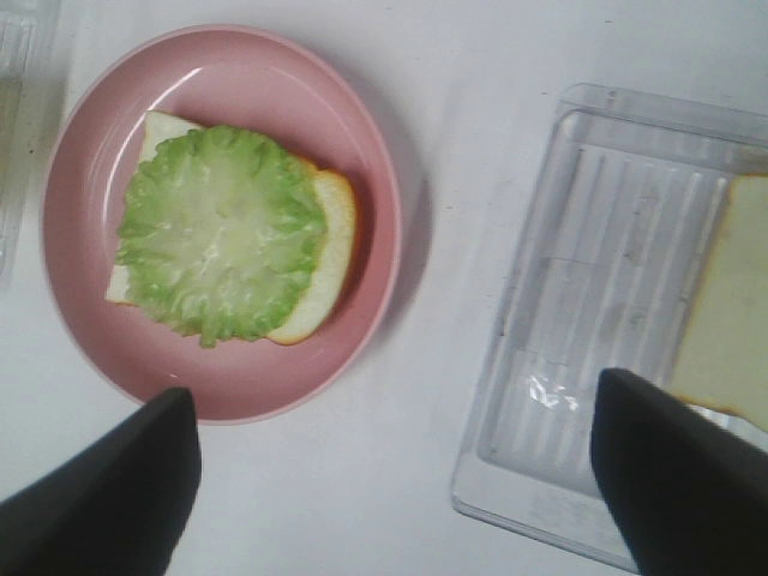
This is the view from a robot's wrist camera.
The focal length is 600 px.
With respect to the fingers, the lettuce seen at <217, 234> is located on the left.
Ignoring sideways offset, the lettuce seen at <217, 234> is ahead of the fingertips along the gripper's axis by 8 inches.
